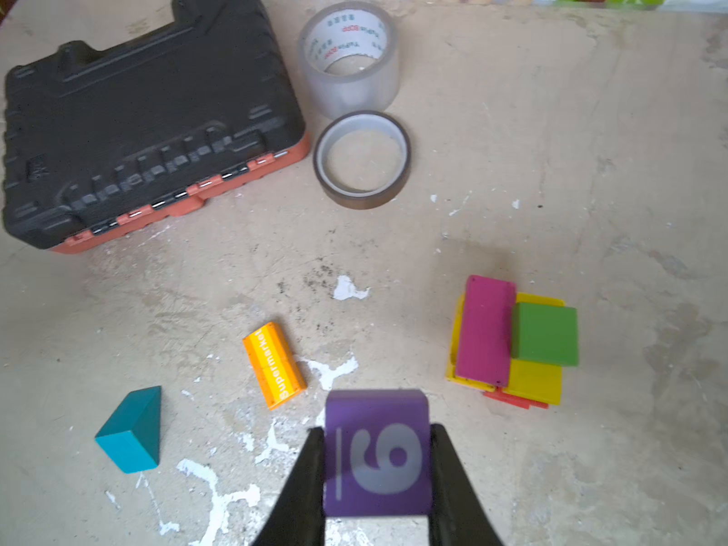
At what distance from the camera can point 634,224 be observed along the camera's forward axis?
0.823 ft

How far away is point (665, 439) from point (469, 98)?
30.5cm

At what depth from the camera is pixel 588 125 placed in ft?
0.92

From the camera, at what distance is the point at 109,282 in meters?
0.30

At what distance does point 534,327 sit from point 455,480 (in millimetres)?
128

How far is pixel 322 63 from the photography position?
1.066 ft

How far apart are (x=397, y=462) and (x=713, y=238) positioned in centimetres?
32.1

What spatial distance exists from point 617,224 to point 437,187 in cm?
15.2

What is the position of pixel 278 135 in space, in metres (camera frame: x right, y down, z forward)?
(-0.073, -0.110, 0.263)

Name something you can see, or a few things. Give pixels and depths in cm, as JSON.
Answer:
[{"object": "orange lettered block", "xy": [274, 365], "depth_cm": 24.3}, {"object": "purple wooden cube", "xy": [376, 453], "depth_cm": 8.5}, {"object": "magenta brick", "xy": [485, 331], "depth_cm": 18.9}, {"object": "tower", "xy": [513, 344], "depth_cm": 18.1}, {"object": "desk", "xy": [597, 189], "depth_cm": 26.3}, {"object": "teal wooden wedge", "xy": [130, 431], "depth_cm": 23.0}]

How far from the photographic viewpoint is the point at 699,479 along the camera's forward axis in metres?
0.20

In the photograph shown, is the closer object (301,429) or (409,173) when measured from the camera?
(301,429)

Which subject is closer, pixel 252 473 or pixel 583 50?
pixel 252 473

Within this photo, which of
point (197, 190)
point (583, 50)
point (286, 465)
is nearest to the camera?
point (286, 465)

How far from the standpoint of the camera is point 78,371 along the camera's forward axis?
0.28m

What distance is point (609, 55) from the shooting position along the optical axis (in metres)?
0.30

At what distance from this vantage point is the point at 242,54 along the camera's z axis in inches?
10.92

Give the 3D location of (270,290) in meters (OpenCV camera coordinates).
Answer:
(-0.083, 0.015, 0.276)
